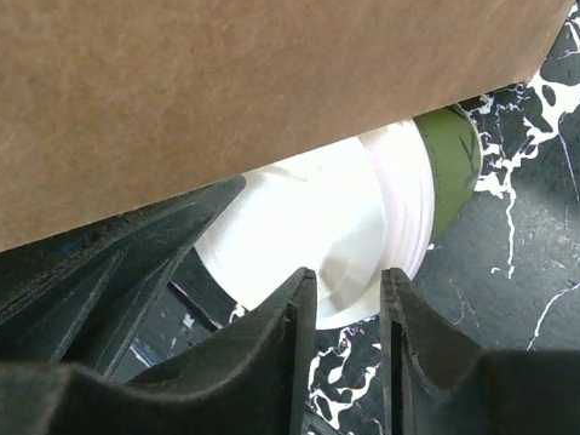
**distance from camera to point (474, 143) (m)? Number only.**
0.239

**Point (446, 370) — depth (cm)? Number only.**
7.4

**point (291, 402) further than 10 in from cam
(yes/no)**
no

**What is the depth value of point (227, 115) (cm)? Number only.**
8.7

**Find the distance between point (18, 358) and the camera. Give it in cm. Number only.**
12.8

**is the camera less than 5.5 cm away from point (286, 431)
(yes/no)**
no

